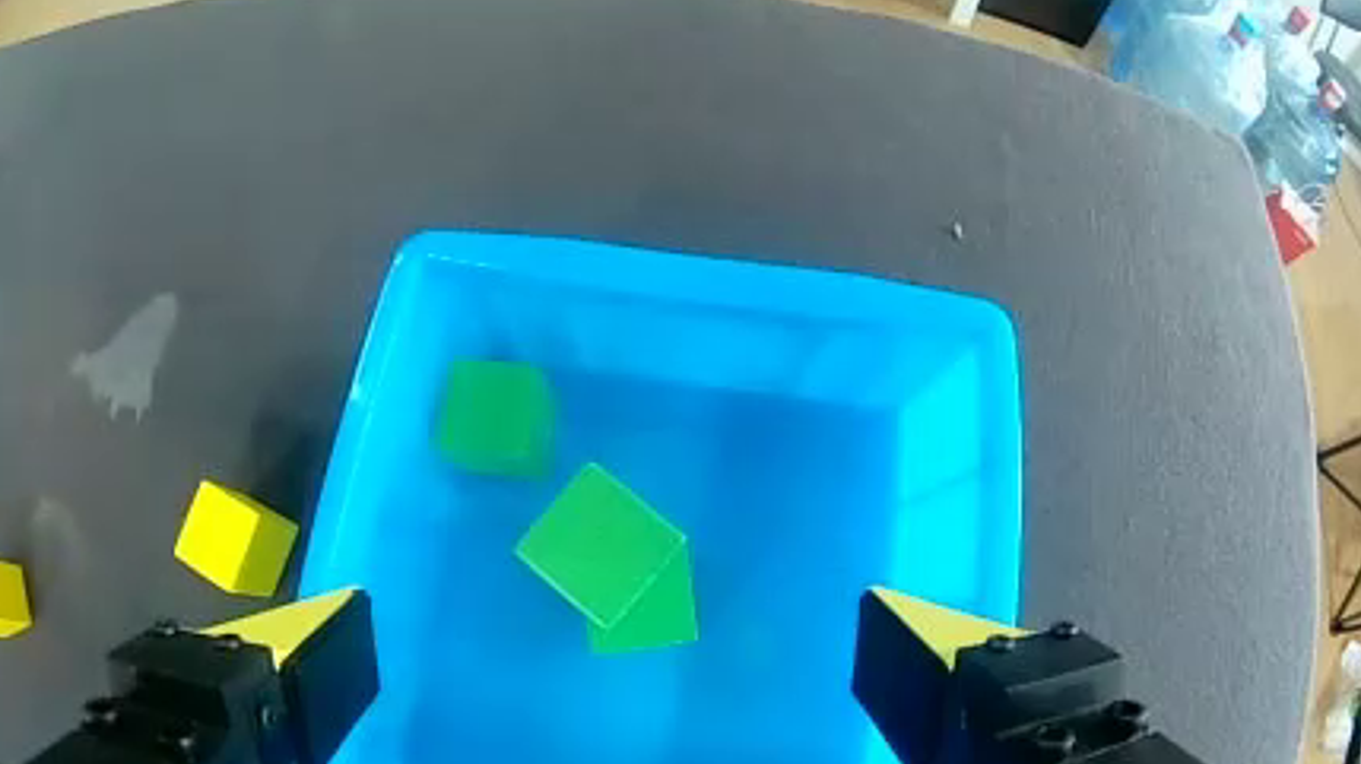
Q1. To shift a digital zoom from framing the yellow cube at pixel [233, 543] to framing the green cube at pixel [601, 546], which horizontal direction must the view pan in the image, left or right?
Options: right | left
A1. right

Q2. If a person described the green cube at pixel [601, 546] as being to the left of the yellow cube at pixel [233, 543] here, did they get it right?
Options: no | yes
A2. no

